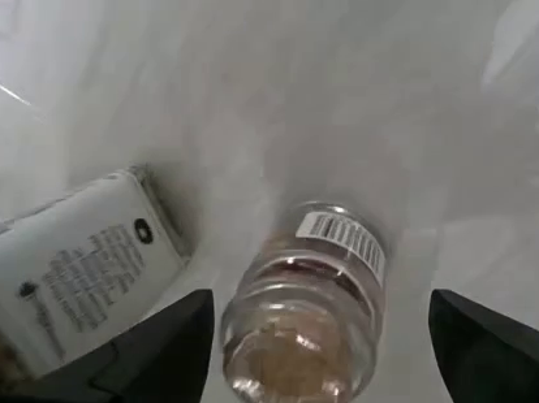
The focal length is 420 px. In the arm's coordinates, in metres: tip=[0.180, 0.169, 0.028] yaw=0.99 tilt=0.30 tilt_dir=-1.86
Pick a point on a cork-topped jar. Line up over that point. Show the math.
Cork-topped jar: pixel (305, 312)
Where the gripper would land: (326, 311)
Error right in the image ≈ -0.002 m
Error up in the image ≈ 0.010 m
Image right, in the arm's axes = (cos(yaw), sin(yaw)) = (cos(0.99), sin(0.99)) = (0.549, 0.836)
Image up, in the arm's axes = (-sin(yaw), cos(yaw)) = (-0.836, 0.549)
Move = error right · image right + error up · image up = -0.002 · (0.549, 0.836) + 0.010 · (-0.836, 0.549) = (-0.009, 0.004) m
New position = tip + move = (0.180, 0.169) + (-0.009, 0.004) = (0.171, 0.173) m
Distance to move = √((-0.009)² + 0.004²) = 0.010 m
Already lined up (within 0.02 m)? 0.010 < 0.02, so yes
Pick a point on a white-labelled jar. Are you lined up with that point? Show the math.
White-labelled jar: pixel (39, 293)
Where the gripper would land: (326, 311)
Error right in the image ≈ -0.066 m
Error up in the image ≈ 0.009 m
Image right, in the arm's axes = (cos(yaw), sin(yaw)) = (cos(0.99), sin(0.99)) = (0.549, 0.836)
Image up, in the arm's axes = (-sin(yaw), cos(yaw)) = (-0.836, 0.549)
Move = error right · image right + error up · image up = -0.066 · (0.549, 0.836) + 0.009 · (-0.836, 0.549) = (-0.044, -0.050) m
New position = tip + move = (0.180, 0.169) + (-0.044, -0.050) = (0.136, 0.119) m
Distance to move = √((-0.044)² + (-0.050)²) = 0.067 m
Lined up (within 0.02 m)? 0.067 ≥ 0.02, so no
